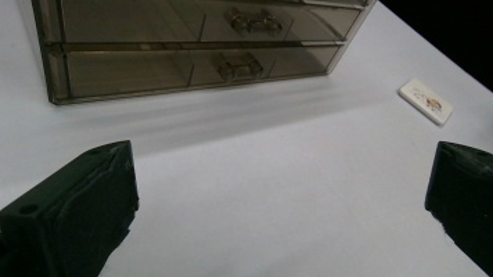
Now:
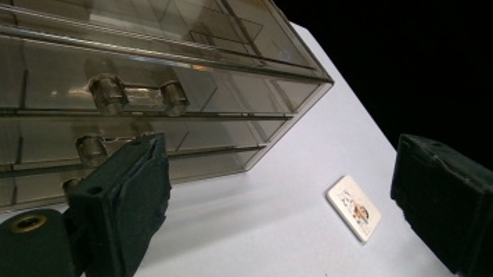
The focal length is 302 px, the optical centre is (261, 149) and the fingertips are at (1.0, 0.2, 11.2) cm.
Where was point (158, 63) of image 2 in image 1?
out of view
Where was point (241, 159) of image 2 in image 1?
[324, 60]
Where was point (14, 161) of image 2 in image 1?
[196, 39]
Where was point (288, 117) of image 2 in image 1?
[360, 9]
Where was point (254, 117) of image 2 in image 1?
[335, 7]
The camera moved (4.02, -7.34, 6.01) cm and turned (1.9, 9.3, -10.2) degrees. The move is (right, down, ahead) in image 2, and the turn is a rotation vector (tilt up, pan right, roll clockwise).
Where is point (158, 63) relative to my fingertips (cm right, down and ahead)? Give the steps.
Same point in image 1: out of view, so can't triangulate
Estimated depth ≈ 10.9 cm
Right of the camera = (x - centre x) × depth / focal length = (158 - 261) × 10.9 / 302 = -3.7 cm
Down from the camera = (y - centre y) × depth / focal length = (63 - 149) × 10.9 / 302 = -3.1 cm
Offset = (right, down, depth) - fingertips = (-3.7, -3.1, 10.9) - (1.0, 0.2, 11.2) = (-4.7, -3.3, -0.3) cm
Between the fingers? no
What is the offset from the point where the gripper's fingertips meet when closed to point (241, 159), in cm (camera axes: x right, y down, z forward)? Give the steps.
Same point in image 1: (324, 60)
Lens distortion: small
Corrected for the turn = (324, 60) rotated by (-1.9, -9.3, 10.2) degrees = (287, 81)
Disparity in y = 81 - 159 = -78 px
Pixels from centre = 81 - 149 = -68 px
Depth = (focal length × move down - pixels from centre × move ahead) / disparity = (302 × (-7.34) - (-68) × 6.01) / (-78) = (-2216.68 - (-408.68)) / (-78) = -1808 / (-78) = 23.2 cm
Right of the camera = (x - centre x) × depth / focal length = (241 - 261) × 23.2 / 302 = -1.5 cm
Down from the camera = (y - centre y) × depth / focal length = (159 - 149) × 23.2 / 302 = 0.8 cm
Offset = (right, down, depth) - fingertips = (-1.5, 0.8, 23.2) - (1.0, 0.2, 11.2) = (-2.5, 0.6, 12.0) cm
Between the fingers? no
